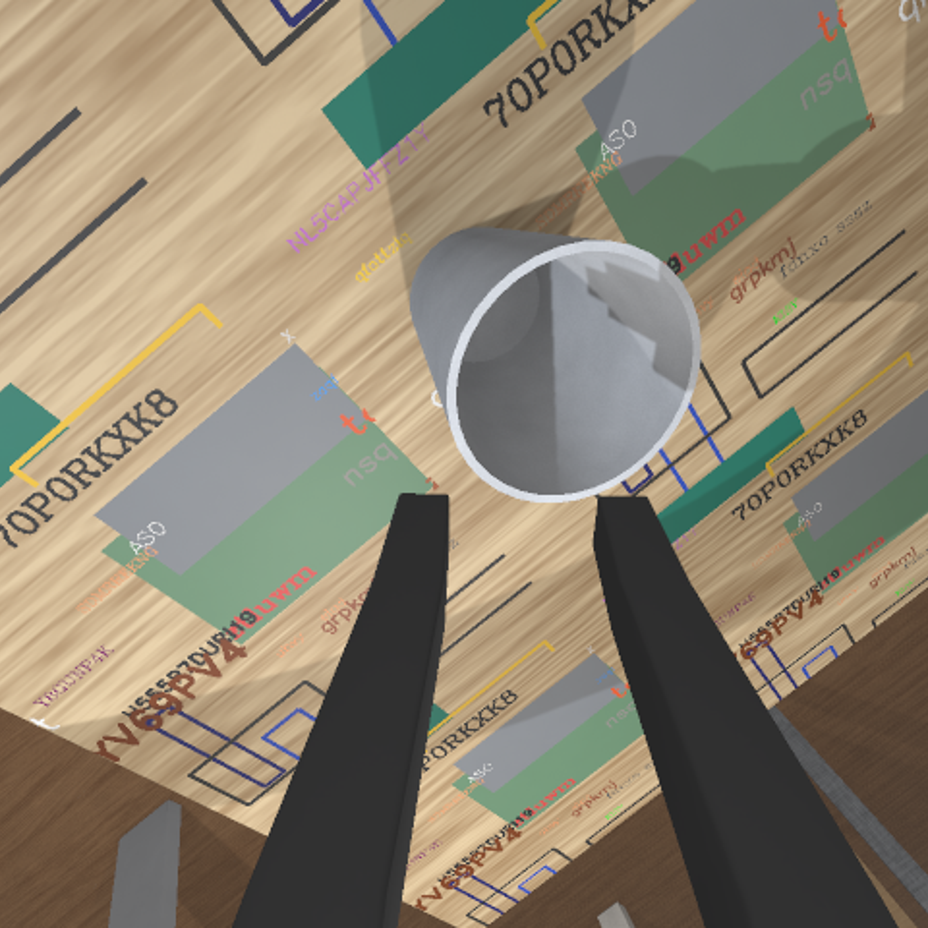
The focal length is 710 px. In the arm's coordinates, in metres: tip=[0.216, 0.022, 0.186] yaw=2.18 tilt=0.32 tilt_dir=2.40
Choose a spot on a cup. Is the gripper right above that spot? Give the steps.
Cup: pixel (555, 356)
Where the gripper would land: (363, 293)
Offset right in the picture ~ 0.075 m
Offset up in the picture ~ -0.024 m
Picture right, in the arm's axes = (cos(yaw), sin(yaw)) = (cos(2.18), sin(2.18)) = (-0.572, 0.820)
Picture up, in the arm's axes = (-sin(yaw), cos(yaw)) = (-0.820, -0.572)
Move = offset right * picture right + offset up * picture up = 0.075 * (-0.572, 0.820) + (-0.024) * (-0.820, -0.572) = (-0.023, 0.075) m
Goal = tip + move = (0.216, 0.022) + (-0.023, 0.075) = (0.193, 0.097) m
Length of the move = sqrt((-0.023)**2 + 0.075**2) = 0.078 m
Lined up (within 0.02 m)? 0.078 >= 0.02, so no
